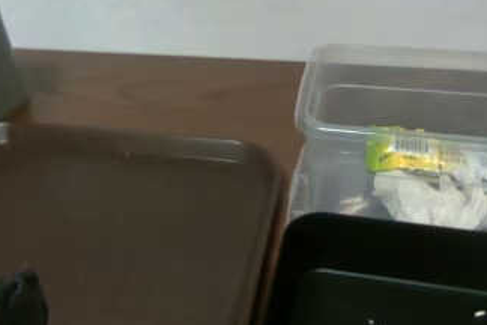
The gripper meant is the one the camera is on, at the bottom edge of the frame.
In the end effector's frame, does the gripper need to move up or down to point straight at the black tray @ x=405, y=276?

down

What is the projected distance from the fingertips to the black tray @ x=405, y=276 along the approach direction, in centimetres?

~17.6 cm

